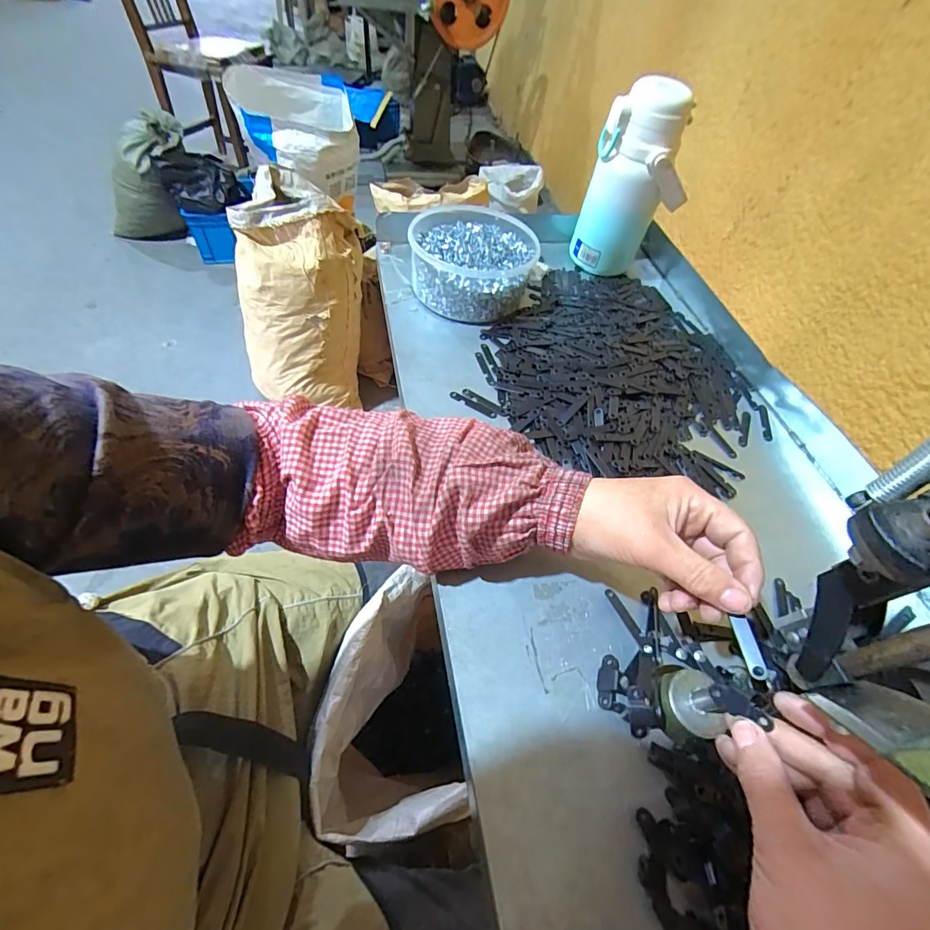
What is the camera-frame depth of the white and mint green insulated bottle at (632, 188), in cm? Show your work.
Opposite edges: (666, 76), (610, 277)
Physical size parallel to the image plane ~ 26.0 cm
Apparent size = sqrt((666 - 610)**2 + (277 - 76)**2) = 209 px
Focal length ~ 430 px
Depth = focal length * physical size / apparent size = 430 * 26.0 / 209 = 53.5 cm
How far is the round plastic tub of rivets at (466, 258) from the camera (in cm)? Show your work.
Opposite edges: (410, 258), (540, 258)
Physical size parallel to the image plane ~ 15.9 cm
Apparent size = 540 - 410 = 130 px
Depth = focal length * physical size / apparent size = 430 * 15.9 / 130 = 52.6 cm
